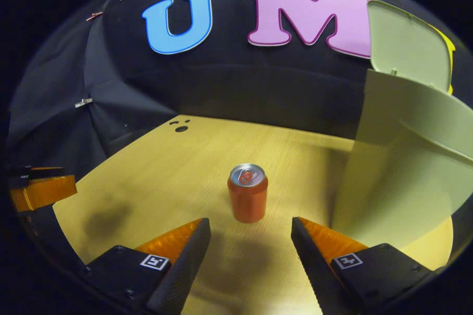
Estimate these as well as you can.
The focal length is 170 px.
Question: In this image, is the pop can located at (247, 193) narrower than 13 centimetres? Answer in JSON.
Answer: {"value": true}

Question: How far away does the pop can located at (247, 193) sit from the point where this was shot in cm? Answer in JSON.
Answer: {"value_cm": 22.8}

